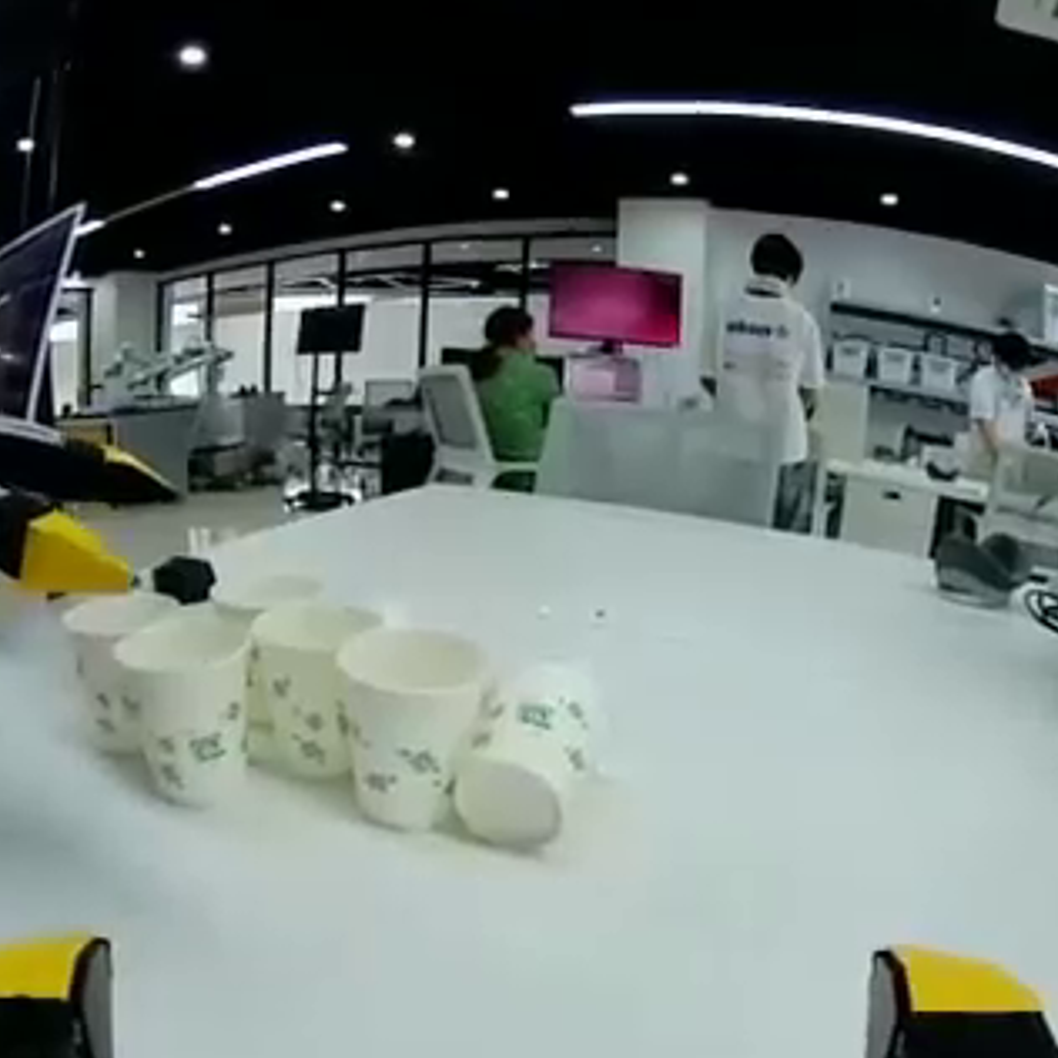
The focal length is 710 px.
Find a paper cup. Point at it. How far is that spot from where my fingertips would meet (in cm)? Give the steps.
Where the fingertips would meet: at (541, 902), depth ≈ 12.8 cm
Paper cup: at (299, 741), depth ≈ 37.6 cm
Forward = object depth - fingertip depth = 37.6 - 12.8 = 24.8 cm
Right of the fingertips ≈ -11.2 cm
Down from the fingertips ≈ 1.5 cm
Distance = √(forward² + right² + down²) = √(24.8² + (-11.2)² + 1.5²) = 27.3 cm
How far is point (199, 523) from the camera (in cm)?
421.9
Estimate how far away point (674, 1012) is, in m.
0.234
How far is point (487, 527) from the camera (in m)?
1.029
